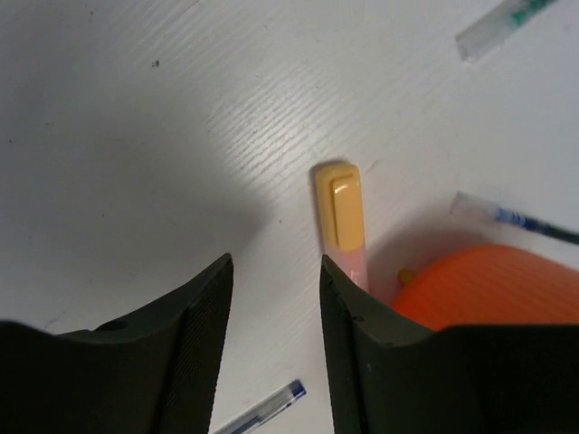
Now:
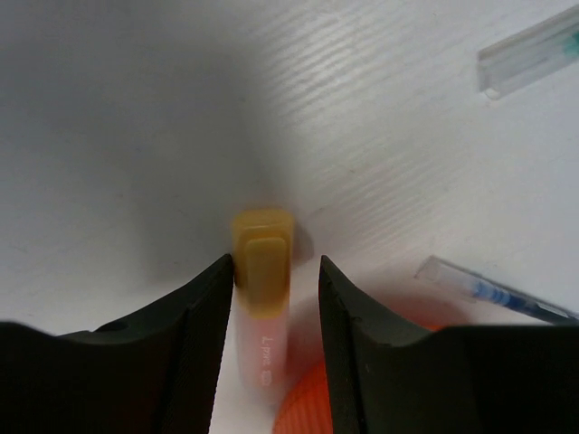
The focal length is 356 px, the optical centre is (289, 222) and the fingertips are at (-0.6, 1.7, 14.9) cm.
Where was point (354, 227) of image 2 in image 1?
[400, 174]
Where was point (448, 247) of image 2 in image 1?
[468, 182]
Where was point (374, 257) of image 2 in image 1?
[418, 198]
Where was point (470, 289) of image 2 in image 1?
[493, 214]
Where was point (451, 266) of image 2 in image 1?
[475, 198]
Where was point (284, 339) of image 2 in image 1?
[365, 272]
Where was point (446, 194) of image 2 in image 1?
[457, 139]
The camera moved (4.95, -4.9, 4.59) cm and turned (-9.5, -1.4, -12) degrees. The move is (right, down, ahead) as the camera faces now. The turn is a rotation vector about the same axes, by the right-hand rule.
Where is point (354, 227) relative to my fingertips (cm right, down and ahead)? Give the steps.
Same point in image 1: (400, 174)
Lens distortion: small
With the camera's turn undone = (400, 174) rotated by (9.5, 1.4, 12) degrees = (427, 138)
Shift in y = 138 - 227 = -89 px
Pixels from centre = 138 - 222 = -84 px
Depth = (focal length × move down - pixels from centre × move ahead) / shift = (356 × (-4.9) - (-84) × 4.59) / (-89) = (-1744.4 - (-385.56)) / (-89) = -1358.84 / (-89) = 15.3 cm
Right of the camera = (x - centre x) × depth / focal length = (354 - 289) × 15.3 / 356 = 2.8 cm
Down from the camera = (y - centre y) × depth / focal length = (227 - 222) × 15.3 / 356 = 0.2 cm
Offset = (right, down, depth) - fingertips = (2.8, 0.2, 15.3) - (-0.6, 1.7, 14.9) = (3.4, -1.5, 0.4) cm
Between the fingers? maybe
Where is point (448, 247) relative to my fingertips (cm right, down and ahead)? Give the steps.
Same point in image 1: (468, 182)
Lens distortion: small
With the camera's turn undone = (468, 182) rotated by (9.5, 1.4, 12) degrees = (494, 161)
Shift in y = 161 - 247 = -86 px
Pixels from centre = 161 - 222 = -61 px
Depth = (focal length × move down - pixels from centre × move ahead) / shift = (356 × (-4.9) - (-61) × 4.59) / (-86) = (-1744.4 - (-279.99)) / (-86) = -1464.41 / (-86) = 17.0 cm
Right of the camera = (x - centre x) × depth / focal length = (448 - 289) × 17.0 / 356 = 7.6 cm
Down from the camera = (y - centre y) × depth / focal length = (247 - 222) × 17.0 / 356 = 1.2 cm
Offset = (right, down, depth) - fingertips = (7.6, 1.2, 17.0) - (-0.6, 1.7, 14.9) = (8.2, -0.5, 2.1) cm
Between the fingers? no
